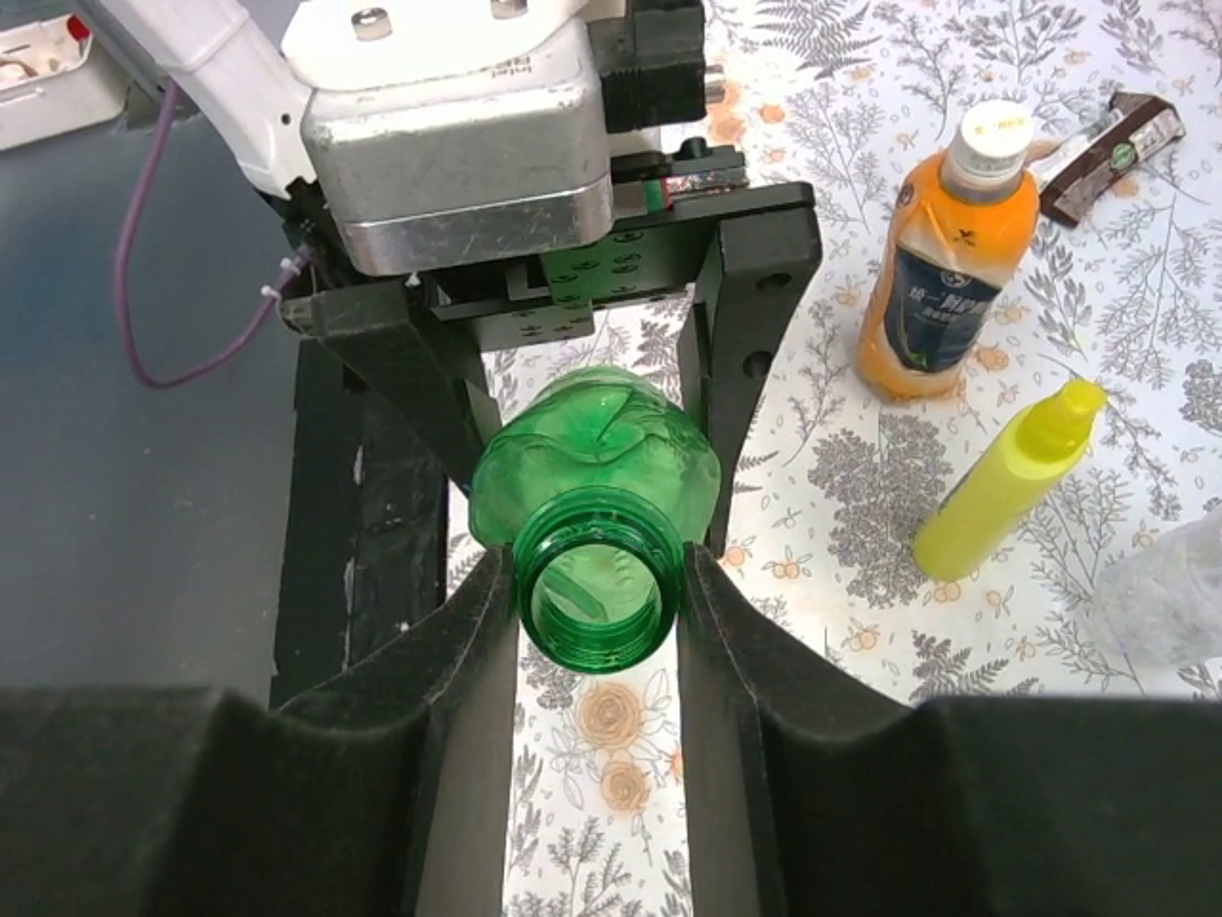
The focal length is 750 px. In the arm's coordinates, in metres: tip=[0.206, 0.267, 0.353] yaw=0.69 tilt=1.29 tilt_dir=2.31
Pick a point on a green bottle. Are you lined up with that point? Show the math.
Green bottle: at (600, 600)
Spot straight below the gripper: (604, 563)
Gap right in the image ≈ 0.000 m
Gap up in the image ≈ -0.009 m
Image right, in the arm's axes = (cos(yaw), sin(yaw)) = (cos(0.69), sin(0.69)) = (0.771, 0.637)
Image up, in the arm's axes = (-sin(yaw), cos(yaw)) = (-0.637, 0.771)
Move = gap right × image right + gap up × image up = 0.000 × (0.771, 0.637) + (-0.009) × (-0.637, 0.771) = (0.006, -0.007) m
Goal = tip + move = (0.206, 0.267) + (0.006, -0.007) = (0.212, 0.260) m
Length of the move = √(0.006² + (-0.007)²) = 0.009 m
Lined up (within 0.02 m)? 0.009 < 0.02, so yes
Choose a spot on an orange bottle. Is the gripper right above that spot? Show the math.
Orange bottle: at (969, 201)
Spot straight below the gripper: (604, 563)
Gap right in the image ≈ 0.141 m
Gap up in the image ≈ 0.200 m
Image right, in the arm's axes = (cos(yaw), sin(yaw)) = (cos(0.69), sin(0.69)) = (0.771, 0.637)
Image up, in the arm's axes = (-sin(yaw), cos(yaw)) = (-0.637, 0.771)
Move = gap right × image right + gap up × image up = 0.141 × (0.771, 0.637) + 0.200 × (-0.637, 0.771) = (-0.019, 0.244) m
Goal = tip + move = (0.206, 0.267) + (-0.019, 0.244) = (0.187, 0.511) m
Length of the move = √((-0.019)² + 0.244²) = 0.245 m
Lined up (within 0.02 m)? 0.245 ≥ 0.02, so no
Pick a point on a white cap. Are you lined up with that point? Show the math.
White cap: at (986, 153)
Spot straight below the gripper: (604, 563)
Gap right in the image ≈ 0.141 m
Gap up in the image ≈ 0.202 m
Image right, in the arm's axes = (cos(yaw), sin(yaw)) = (cos(0.69), sin(0.69)) = (0.771, 0.637)
Image up, in the arm's axes = (-sin(yaw), cos(yaw)) = (-0.637, 0.771)
Move = gap right × image right + gap up × image up = 0.141 × (0.771, 0.637) + 0.202 × (-0.637, 0.771) = (-0.020, 0.246) m
Goal = tip + move = (0.206, 0.267) + (-0.020, 0.246) = (0.186, 0.513) m
Length of the move = √((-0.020)² + 0.246²) = 0.247 m
Lined up (within 0.02 m)? 0.247 ≥ 0.02, so no
